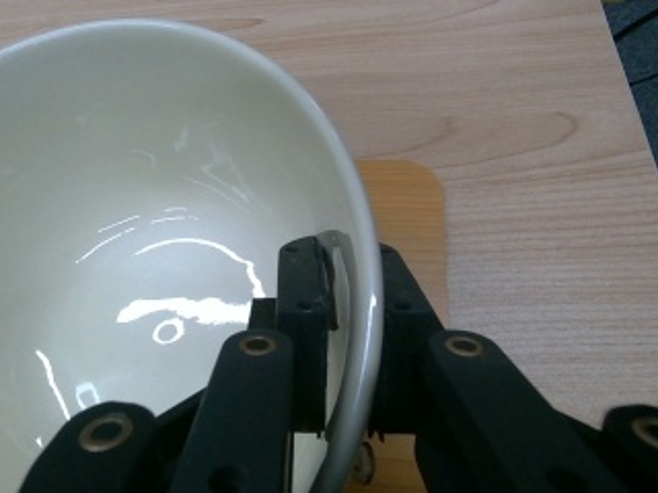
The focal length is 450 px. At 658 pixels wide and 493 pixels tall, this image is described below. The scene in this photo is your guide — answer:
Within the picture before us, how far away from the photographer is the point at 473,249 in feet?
0.482

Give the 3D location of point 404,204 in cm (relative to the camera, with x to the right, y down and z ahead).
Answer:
(2.5, -1.4, 15.2)

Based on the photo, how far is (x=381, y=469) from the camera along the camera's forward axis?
121mm

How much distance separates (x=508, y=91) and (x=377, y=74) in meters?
0.049

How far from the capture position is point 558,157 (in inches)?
6.24

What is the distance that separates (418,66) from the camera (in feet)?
0.578

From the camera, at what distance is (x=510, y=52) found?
6.95 inches

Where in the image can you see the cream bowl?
(97, 255)

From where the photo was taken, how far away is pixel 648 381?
0.428 feet

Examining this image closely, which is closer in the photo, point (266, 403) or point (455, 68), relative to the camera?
point (266, 403)

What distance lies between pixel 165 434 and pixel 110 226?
125mm

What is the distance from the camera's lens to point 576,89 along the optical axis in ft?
0.553

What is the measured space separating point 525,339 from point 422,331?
7.5 centimetres

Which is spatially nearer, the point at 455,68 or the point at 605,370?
the point at 605,370

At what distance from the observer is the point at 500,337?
13.6cm

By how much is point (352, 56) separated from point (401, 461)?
0.147 metres

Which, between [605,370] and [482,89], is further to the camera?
[482,89]

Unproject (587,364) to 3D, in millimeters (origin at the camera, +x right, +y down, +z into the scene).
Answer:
(74, 34, 133)
